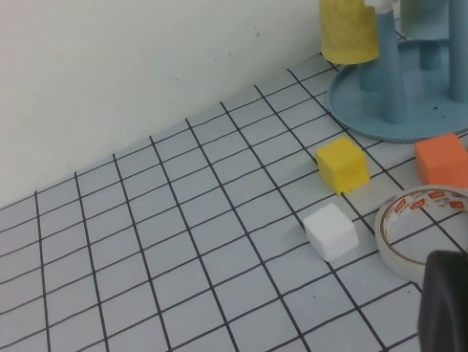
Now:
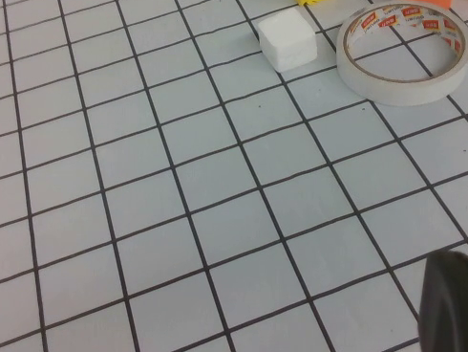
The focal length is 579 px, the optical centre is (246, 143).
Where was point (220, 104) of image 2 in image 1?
[278, 297]
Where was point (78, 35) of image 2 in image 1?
[149, 241]
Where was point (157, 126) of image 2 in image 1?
[225, 324]
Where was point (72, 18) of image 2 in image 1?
[142, 226]
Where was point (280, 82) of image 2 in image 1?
[329, 271]
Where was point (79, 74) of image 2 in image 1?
[152, 278]
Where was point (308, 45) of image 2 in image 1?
[349, 235]
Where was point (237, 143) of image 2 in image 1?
[298, 336]
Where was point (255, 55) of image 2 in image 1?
[304, 245]
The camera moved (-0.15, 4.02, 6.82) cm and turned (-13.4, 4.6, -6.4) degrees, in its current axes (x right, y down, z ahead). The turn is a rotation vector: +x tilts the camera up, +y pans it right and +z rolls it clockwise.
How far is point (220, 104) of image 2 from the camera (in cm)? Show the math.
In image 1: (278, 297)
Lens distortion: small
With the camera's turn undone = (278, 297) rotated by (13.4, -4.6, 6.4) degrees = (222, 158)
Disparity in y = 158 - 104 = 54 px
Pixels from centre = 158 - 143 = 15 px
Depth = (focal length * move down - pixels from centre * move ahead) / disparity = (579 * 4.02 - 15 * 6.82) / 54 = (2327.58 - 102.3) / 54 = 2225.28 / 54 = 41.2 cm
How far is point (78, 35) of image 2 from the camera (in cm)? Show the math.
In image 1: (149, 241)
Lens distortion: small
With the camera's turn undone = (149, 241) rotated by (13.4, -4.6, 6.4) degrees = (99, 91)
Disparity in y = 91 - 35 = 56 px
Pixels from centre = 91 - 143 = -52 px
Depth = (focal length * move down - pixels from centre * move ahead) / disparity = (579 * 4.02 - (-52) * 6.82) / 56 = (2327.58 - (-354.64)) / 56 = 2682.22 / 56 = 47.9 cm
